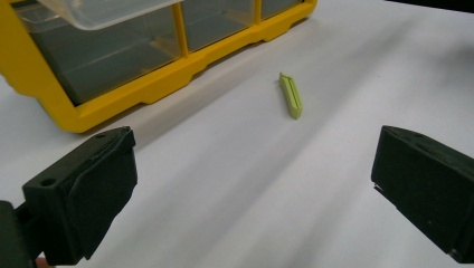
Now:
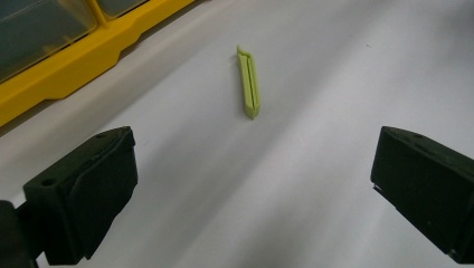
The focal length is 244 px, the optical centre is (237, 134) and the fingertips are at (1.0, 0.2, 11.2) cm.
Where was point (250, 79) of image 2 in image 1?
[292, 91]
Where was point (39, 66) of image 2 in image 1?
[138, 80]
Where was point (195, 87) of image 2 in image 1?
[249, 99]
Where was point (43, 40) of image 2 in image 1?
[141, 64]
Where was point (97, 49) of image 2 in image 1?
[179, 71]
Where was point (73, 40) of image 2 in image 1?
[162, 65]
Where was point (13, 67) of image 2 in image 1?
[120, 80]
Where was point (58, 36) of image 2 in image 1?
[152, 62]
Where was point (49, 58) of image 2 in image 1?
[145, 76]
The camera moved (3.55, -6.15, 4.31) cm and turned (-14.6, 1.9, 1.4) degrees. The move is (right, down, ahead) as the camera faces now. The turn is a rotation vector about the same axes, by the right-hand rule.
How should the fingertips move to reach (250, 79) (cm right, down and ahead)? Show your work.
Same point in image 1: (292, 91)
Lens distortion: small
With the camera's turn undone = (292, 91) rotated by (14.6, -1.9, -1.4) degrees = (286, 22)
Disparity in y = 22 − 79 = -57 px
Pixels from centre = 22 − 134 = -112 px
Depth = (focal length × move down − pixels from centre × move ahead) / disparity = (244 × (-6.15) − (-112) × 4.31) / (-57) = (-1500.6 − (-482.72)) / (-57) = -1017.88 / (-57) = 17.9 cm
Right of the camera = (x − centre x) × depth / focal length = (250 − 237) × 17.9 / 244 = 1.0 cm
Down from the camera = (y − centre y) × depth / focal length = (79 − 134) × 17.9 / 244 = -4.0 cm
Offset = (right, down, depth) − fingertips = (1.0, -4.0, 17.9) − (1.0, 0.2, 11.2) = (0.0, -4.2, 6.7) cm
Would the fingertips close on that exact spot? no
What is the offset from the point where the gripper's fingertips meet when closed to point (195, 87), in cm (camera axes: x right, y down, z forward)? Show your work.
Same point in image 1: (249, 99)
Lens distortion: small
With the camera's turn undone = (249, 99) rotated by (14.6, -1.9, -1.4) degrees = (240, 31)
Disparity in y = 31 − 87 = -56 px
Pixels from centre = 31 − 134 = -103 px
Depth = (focal length × move down − pixels from centre × move ahead) / disparity = (244 × (-6.15) − (-103) × 4.31) / (-56) = (-1500.6 − (-443.93)) / (-56) = -1056.67 / (-56) = 18.9 cm
Right of the camera = (x − centre x) × depth / focal length = (195 − 237) × 18.9 / 244 = -3.3 cm
Down from the camera = (y − centre y) × depth / focal length = (87 − 134) × 18.9 / 244 = -3.6 cm
Offset = (right, down, depth) − fingertips = (-3.3, -3.6, 18.9) − (1.0, 0.2, 11.2) = (-4.3, -3.8, 7.7) cm
Would the fingertips close on that exact spot? no
